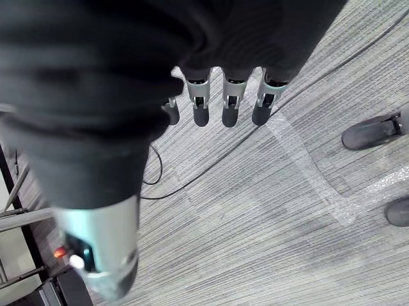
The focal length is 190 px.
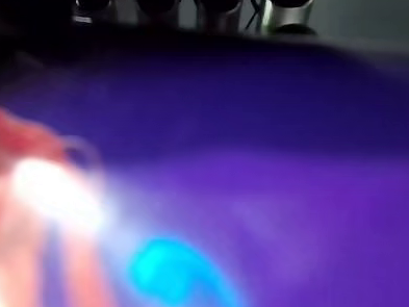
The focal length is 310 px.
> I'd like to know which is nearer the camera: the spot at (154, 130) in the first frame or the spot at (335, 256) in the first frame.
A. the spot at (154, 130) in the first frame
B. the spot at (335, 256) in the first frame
A
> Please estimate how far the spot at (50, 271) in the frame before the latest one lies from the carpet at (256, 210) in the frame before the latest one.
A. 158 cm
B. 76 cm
A
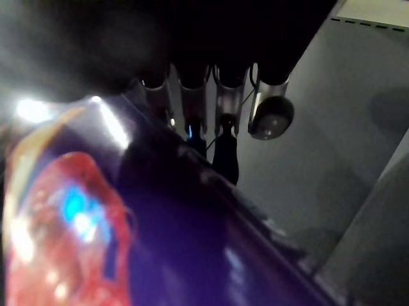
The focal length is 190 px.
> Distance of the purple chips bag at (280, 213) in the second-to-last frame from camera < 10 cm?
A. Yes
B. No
A
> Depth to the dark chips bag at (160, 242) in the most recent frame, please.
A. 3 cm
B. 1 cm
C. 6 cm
C
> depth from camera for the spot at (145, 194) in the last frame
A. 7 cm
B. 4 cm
A
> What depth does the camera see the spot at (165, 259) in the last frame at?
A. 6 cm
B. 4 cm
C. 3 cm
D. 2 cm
A
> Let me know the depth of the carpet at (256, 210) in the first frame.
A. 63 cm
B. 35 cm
A
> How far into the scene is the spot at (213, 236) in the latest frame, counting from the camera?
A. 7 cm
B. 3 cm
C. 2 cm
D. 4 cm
A
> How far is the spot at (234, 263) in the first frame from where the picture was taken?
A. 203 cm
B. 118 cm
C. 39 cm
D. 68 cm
D
